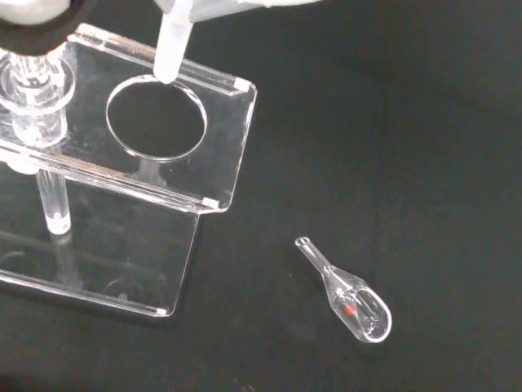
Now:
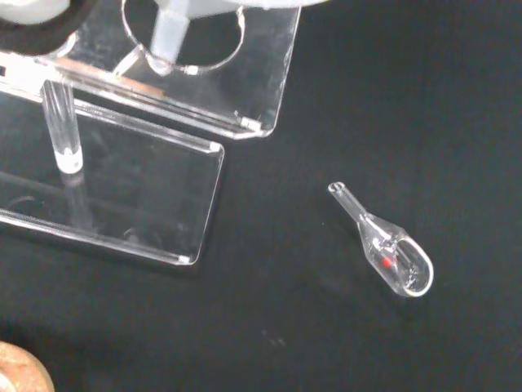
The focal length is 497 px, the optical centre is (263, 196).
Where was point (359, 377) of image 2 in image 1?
out of view
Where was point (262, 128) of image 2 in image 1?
[219, 206]
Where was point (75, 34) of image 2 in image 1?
[67, 133]
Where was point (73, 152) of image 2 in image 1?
[62, 216]
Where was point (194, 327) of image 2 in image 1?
[170, 375]
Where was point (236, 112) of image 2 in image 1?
[198, 192]
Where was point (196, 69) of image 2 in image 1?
[166, 159]
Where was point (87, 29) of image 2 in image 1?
[77, 130]
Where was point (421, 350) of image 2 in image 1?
out of view
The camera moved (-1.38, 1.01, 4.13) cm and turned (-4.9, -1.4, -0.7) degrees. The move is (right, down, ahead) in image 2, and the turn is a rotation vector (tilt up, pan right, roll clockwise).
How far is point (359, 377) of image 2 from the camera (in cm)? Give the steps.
Same point in image 1: out of view, so can't triangulate
Depth by eye ≈ 35.7 cm
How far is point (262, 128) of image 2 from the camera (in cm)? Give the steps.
Same point in image 1: (219, 206)
Lens distortion: small
Corrected for the turn = (219, 206) rotated by (4.9, 1.4, 0.7) degrees = (231, 163)
Shift in y = 163 − 128 = 35 px
Pixels from centre = 163 − 196 = -33 px
Depth = (focal length × move down − pixels from centre × move ahead) / shift = (497 × 1.01 − (-33) × 4.13) / 35 = (501.97 − (-136.29)) / 35 = 638.26 / 35 = 18.2 cm
